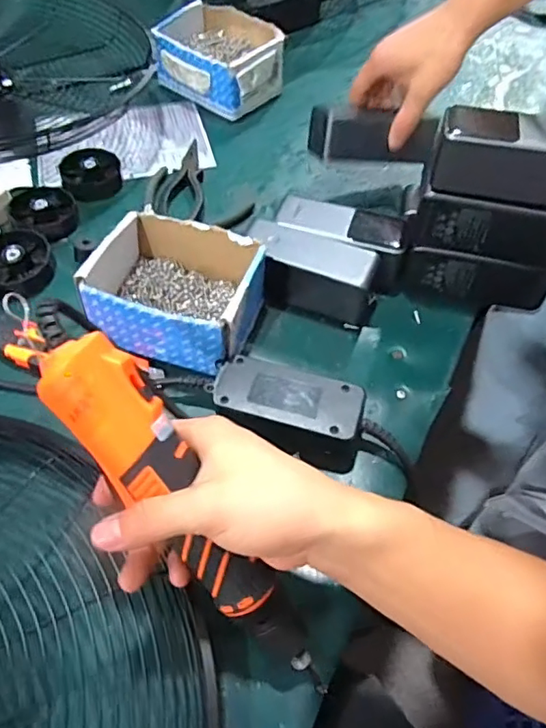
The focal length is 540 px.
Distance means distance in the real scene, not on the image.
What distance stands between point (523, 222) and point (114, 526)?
39.6cm

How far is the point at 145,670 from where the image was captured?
1.132 feet

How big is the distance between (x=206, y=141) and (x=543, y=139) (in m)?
0.40

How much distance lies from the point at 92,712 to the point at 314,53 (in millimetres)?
841

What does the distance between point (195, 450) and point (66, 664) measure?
18.2 centimetres

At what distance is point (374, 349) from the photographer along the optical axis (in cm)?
50.5

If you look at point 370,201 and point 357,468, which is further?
point 370,201

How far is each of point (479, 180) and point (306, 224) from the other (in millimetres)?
158

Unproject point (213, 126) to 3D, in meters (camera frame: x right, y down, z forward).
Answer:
(-0.076, -0.303, 0.704)

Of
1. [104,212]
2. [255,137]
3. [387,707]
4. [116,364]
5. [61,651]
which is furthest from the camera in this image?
[255,137]

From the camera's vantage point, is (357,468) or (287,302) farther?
(287,302)

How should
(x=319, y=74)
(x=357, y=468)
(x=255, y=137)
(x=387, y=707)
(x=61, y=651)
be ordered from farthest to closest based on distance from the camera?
(x=319, y=74), (x=255, y=137), (x=387, y=707), (x=357, y=468), (x=61, y=651)

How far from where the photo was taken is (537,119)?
438 mm

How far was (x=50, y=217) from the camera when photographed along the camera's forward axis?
56.3 cm

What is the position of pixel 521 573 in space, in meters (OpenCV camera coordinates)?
(0.141, 0.120, 0.309)

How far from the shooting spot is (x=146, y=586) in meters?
0.37

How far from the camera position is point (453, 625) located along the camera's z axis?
1.048 feet

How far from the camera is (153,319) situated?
43.5 centimetres

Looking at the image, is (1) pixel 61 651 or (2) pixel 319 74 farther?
(2) pixel 319 74

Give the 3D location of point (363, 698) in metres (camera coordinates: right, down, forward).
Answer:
(0.082, 0.304, 0.486)

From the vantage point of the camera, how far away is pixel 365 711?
0.48 meters

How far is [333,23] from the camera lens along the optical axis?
0.87 metres

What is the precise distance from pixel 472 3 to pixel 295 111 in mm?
269
